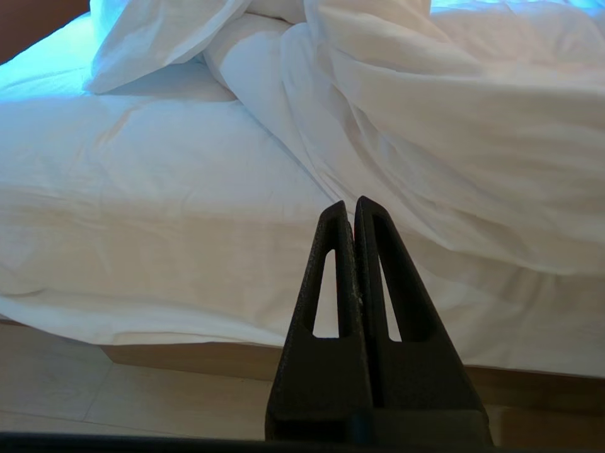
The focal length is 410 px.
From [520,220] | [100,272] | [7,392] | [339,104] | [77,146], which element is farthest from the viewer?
[7,392]

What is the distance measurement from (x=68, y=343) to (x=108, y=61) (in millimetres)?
692

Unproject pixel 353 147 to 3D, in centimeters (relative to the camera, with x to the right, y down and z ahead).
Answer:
(5.0, -7.6, 39.7)

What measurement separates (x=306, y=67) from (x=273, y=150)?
110 mm

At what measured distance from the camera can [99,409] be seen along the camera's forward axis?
0.860m

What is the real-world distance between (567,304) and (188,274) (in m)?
0.465

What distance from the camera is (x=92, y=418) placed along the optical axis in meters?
0.849

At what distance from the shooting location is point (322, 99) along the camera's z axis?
40.2 centimetres

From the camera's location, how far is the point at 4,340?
99.8 centimetres

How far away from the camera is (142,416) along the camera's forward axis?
0.841 metres

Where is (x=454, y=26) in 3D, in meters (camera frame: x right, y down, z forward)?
(0.237, -0.311, 0.635)

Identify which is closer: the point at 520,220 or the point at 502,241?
the point at 520,220

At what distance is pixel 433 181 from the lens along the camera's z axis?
1.086 feet

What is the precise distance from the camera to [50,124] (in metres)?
0.575

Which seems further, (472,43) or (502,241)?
(472,43)

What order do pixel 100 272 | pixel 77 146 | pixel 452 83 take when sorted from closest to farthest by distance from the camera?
pixel 452 83
pixel 77 146
pixel 100 272

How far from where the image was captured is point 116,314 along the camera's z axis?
626mm

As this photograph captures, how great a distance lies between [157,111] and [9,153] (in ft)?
0.643

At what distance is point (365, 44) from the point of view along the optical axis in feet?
0.979

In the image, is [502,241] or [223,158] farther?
[223,158]

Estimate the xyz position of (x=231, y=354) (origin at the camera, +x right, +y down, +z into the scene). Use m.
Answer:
(-0.137, 0.248, 0.798)

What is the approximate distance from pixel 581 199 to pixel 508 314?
9.57 inches

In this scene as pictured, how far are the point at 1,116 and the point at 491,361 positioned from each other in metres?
0.764
